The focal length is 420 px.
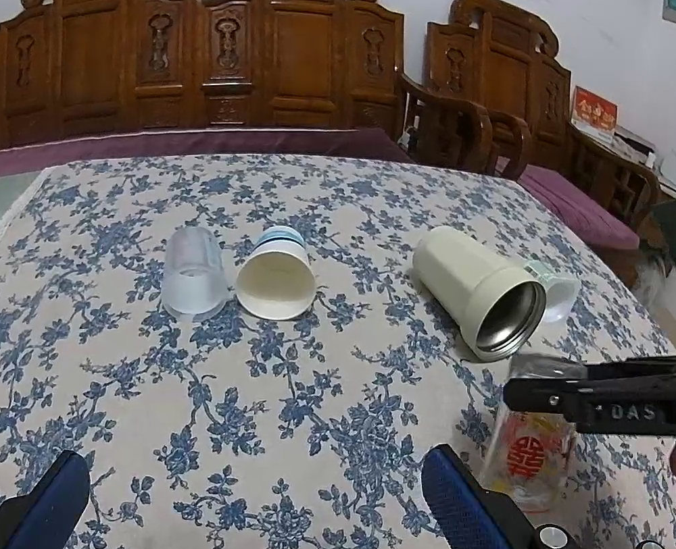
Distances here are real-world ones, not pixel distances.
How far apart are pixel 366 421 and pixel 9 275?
0.41m

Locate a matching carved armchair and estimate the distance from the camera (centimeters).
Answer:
(500, 86), 144.5 centimeters

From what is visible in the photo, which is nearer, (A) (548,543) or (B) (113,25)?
(A) (548,543)

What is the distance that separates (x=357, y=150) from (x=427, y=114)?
0.24 metres

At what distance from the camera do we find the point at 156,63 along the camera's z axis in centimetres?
114.2

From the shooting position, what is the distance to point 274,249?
0.35 m

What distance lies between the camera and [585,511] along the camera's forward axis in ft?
0.85

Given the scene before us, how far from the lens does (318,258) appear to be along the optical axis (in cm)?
47.2

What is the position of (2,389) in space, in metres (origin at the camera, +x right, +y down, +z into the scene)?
(-0.271, 0.087, 0.247)

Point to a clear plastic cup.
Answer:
(192, 273)

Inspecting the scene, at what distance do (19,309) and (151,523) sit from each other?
0.886 feet

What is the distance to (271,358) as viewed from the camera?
338mm

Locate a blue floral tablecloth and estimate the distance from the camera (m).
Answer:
(258, 430), 0.278 m

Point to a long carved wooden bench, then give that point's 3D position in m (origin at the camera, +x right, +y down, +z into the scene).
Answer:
(204, 57), at (-0.394, -0.726, 1.181)

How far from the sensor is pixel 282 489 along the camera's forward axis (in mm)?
243

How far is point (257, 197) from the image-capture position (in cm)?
58.5

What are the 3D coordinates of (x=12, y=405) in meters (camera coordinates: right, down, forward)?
(-0.253, 0.097, 0.240)

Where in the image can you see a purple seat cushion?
(122, 152)

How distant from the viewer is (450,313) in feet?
1.29

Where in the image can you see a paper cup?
(276, 281)

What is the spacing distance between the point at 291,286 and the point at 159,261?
16.4 centimetres

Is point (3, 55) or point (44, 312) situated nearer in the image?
point (44, 312)

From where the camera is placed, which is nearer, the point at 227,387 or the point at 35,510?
the point at 35,510
